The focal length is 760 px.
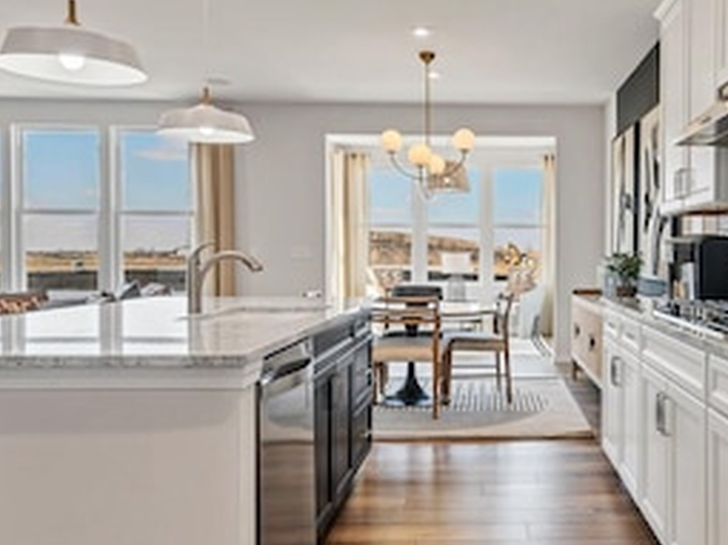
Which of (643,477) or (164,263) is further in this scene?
(164,263)

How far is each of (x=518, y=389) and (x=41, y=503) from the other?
467 cm

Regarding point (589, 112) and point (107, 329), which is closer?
point (107, 329)

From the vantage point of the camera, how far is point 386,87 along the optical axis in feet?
23.2

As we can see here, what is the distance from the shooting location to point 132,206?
27.7 ft

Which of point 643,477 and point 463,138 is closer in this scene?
point 643,477

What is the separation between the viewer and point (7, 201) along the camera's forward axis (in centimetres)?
858

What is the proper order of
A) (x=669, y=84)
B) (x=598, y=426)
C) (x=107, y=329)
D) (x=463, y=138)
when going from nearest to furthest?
(x=107, y=329) → (x=669, y=84) → (x=598, y=426) → (x=463, y=138)

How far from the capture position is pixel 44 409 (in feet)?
6.55

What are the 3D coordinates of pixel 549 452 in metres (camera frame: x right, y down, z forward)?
(1.09, 1.04, 4.28)

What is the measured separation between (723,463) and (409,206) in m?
7.39

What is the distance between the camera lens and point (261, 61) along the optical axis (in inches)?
253

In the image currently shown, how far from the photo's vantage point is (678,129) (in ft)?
10.6

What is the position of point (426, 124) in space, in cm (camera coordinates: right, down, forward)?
(66, -142, 729)

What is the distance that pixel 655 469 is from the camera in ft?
8.87

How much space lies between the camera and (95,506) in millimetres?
1980

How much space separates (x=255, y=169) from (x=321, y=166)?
654 millimetres

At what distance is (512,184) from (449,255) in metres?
1.18

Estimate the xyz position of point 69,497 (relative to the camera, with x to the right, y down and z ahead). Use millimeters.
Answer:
(-662, 532, 1988)

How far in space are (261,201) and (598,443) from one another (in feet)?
15.4

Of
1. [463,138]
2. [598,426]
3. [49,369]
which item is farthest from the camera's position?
[463,138]

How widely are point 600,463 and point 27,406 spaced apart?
298cm

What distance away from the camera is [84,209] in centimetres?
850
